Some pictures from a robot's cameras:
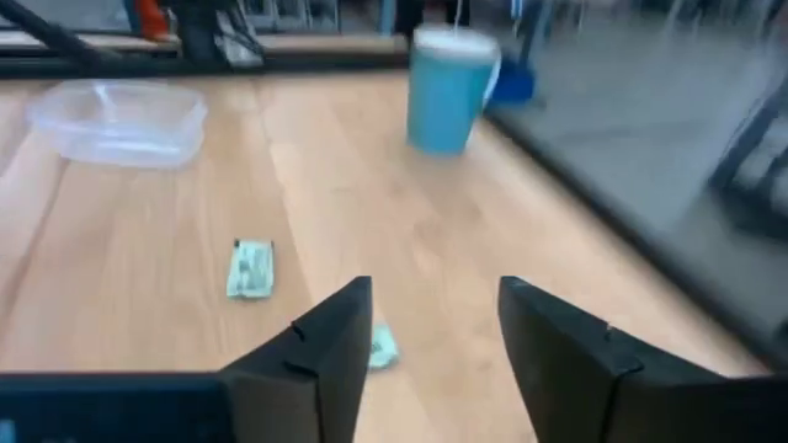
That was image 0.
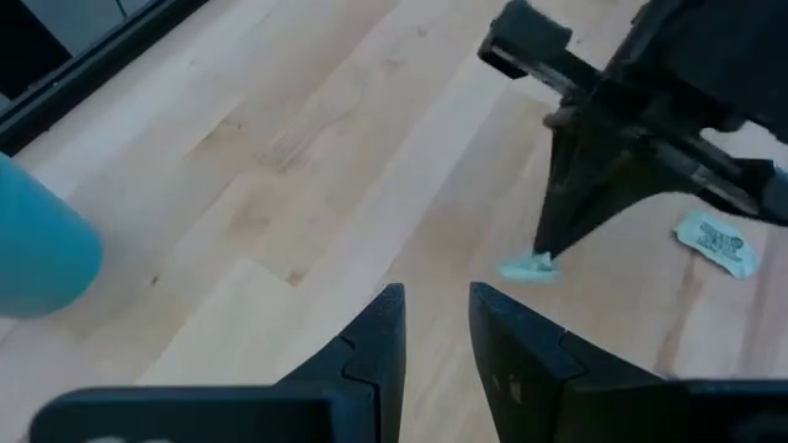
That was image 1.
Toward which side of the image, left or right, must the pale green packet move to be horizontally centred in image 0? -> right
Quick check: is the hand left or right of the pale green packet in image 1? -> left
